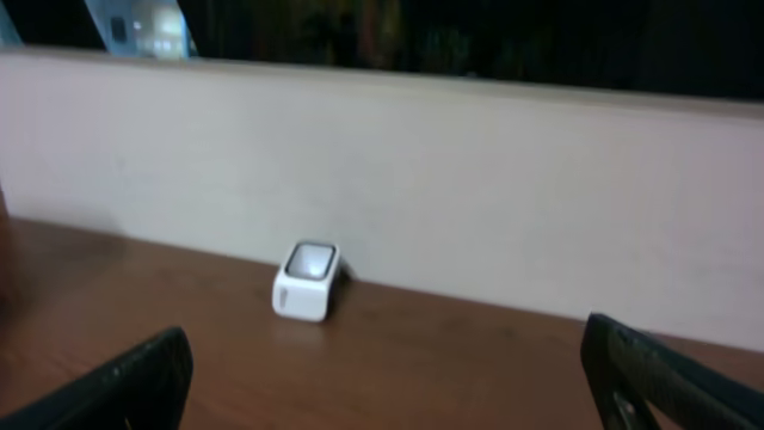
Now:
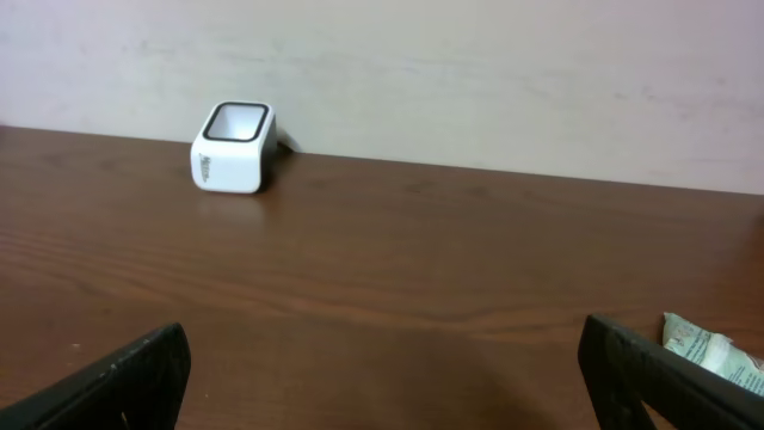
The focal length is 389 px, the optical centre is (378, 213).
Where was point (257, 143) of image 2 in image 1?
[326, 282]
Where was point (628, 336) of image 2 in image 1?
on the gripper
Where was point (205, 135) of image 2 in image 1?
[286, 271]
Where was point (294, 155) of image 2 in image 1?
[351, 283]
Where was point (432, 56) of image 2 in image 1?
[473, 214]
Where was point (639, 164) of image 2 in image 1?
[661, 315]
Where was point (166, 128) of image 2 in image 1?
[250, 249]
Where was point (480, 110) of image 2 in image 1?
[513, 258]
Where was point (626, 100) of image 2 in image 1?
[643, 261]
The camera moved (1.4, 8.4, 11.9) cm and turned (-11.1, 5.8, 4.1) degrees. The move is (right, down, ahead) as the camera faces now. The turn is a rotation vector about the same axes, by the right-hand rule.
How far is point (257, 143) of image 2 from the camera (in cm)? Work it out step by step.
Same point in image 1: (326, 282)
Lens distortion: small
Corrected for the turn = (326, 282) rotated by (11.1, -5.8, -4.1) degrees = (289, 211)
Disparity in y = 211 - 143 = 68 px
Pixels from centre = 211 - 213 = -2 px
Depth = (focal length * move down - pixels from centre * move ahead) / disparity = (389 * 8.4 - (-2) * 11.9) / 68 = (3267.6 - (-23.8)) / 68 = 3291.4 / 68 = 48.4 cm
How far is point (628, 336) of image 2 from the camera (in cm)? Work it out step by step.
Same point in image 1: it moves with the camera, so can't triangulate
Depth ≈ 8.1 cm
